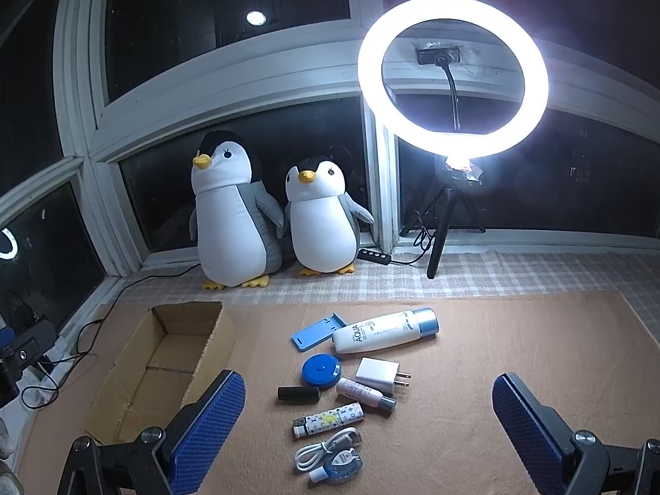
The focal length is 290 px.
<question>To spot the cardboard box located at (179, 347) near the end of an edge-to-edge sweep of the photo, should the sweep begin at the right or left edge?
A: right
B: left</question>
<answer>A</answer>
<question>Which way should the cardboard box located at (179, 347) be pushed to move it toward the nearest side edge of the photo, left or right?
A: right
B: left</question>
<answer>B</answer>
